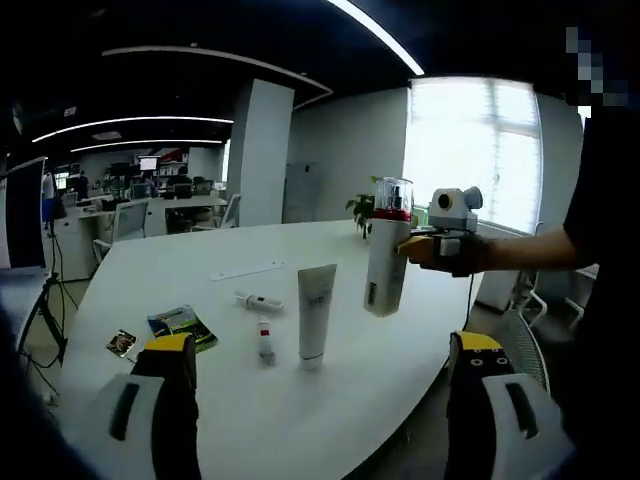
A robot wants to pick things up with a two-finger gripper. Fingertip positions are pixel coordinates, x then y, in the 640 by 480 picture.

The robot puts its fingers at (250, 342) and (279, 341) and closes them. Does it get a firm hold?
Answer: Yes

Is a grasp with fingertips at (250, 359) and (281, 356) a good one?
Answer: No

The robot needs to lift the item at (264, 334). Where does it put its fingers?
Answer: [[253, 345], [276, 344]]

